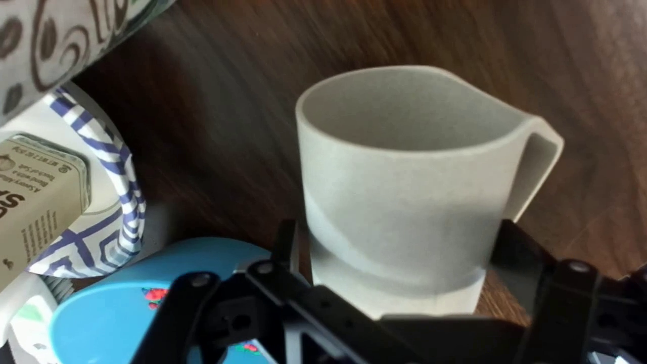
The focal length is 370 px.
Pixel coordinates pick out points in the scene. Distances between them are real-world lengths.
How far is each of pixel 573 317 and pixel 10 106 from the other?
131 mm

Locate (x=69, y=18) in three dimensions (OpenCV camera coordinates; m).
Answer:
(-0.057, -0.037, 0.083)

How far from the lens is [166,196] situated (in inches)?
8.72

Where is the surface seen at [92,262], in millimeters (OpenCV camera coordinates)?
(-132, 44, 209)

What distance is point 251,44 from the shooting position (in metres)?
0.165

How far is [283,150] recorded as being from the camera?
19.4 centimetres

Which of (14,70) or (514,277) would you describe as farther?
(514,277)

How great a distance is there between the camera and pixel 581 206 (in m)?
0.193

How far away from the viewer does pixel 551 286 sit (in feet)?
0.328

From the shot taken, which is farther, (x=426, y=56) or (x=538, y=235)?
(x=538, y=235)

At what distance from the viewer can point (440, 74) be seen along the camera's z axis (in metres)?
0.158

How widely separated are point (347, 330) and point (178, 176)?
0.161 meters

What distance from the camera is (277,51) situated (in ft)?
0.544

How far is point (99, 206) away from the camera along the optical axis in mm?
225

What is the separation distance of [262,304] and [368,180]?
0.156 feet

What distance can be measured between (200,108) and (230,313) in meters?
0.112

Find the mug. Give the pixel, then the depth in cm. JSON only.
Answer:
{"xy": [397, 212], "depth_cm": 11.5}

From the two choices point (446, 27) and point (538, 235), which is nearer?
point (446, 27)
